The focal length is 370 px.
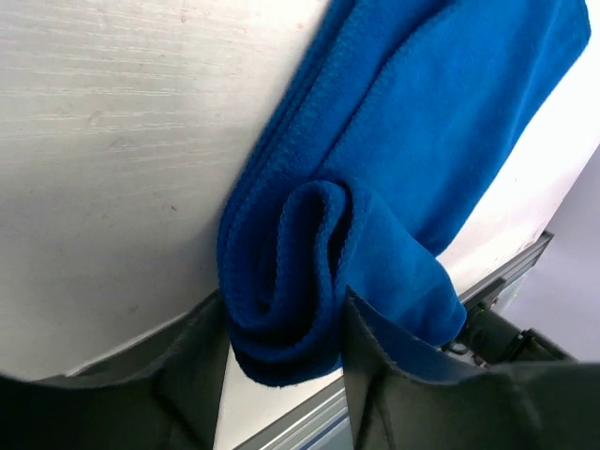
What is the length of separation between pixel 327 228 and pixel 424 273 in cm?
10.1

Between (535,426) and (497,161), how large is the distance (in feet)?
0.680

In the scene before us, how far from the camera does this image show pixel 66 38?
7.5cm

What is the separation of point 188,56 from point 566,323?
0.819 meters

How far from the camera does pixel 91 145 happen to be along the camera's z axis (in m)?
0.089

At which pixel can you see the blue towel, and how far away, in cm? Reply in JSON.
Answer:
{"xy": [422, 131], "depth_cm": 16.5}

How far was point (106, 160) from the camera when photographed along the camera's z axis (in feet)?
0.307

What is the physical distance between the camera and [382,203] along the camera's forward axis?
16.0cm

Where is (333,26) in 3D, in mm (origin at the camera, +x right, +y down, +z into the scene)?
(9, -65, 116)

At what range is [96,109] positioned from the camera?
8.6cm

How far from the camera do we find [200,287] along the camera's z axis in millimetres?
141

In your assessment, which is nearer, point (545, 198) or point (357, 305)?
point (357, 305)

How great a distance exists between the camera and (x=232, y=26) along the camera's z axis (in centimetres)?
9.6

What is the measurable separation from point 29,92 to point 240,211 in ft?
0.214

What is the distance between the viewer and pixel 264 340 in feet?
0.433

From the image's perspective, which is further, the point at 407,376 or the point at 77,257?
the point at 77,257

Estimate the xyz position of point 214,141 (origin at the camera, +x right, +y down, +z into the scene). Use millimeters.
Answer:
(-28, -27, 111)
